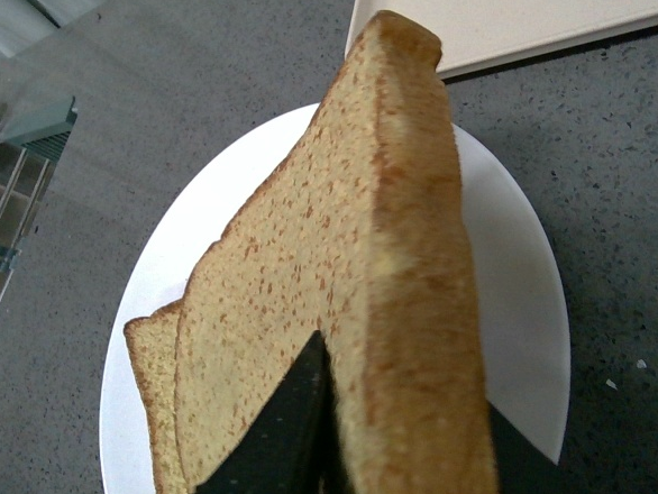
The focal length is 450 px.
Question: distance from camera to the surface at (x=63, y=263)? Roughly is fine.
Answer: About 39 cm.

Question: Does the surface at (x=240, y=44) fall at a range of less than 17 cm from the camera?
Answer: No.

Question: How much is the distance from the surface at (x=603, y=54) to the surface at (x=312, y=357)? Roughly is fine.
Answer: About 18 cm.

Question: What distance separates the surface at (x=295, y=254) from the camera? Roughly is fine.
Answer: About 12 cm.

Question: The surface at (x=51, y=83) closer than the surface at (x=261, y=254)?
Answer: No.

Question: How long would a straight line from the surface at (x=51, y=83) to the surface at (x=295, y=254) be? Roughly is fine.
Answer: About 62 cm.

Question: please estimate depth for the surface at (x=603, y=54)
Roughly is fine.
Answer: About 18 cm.

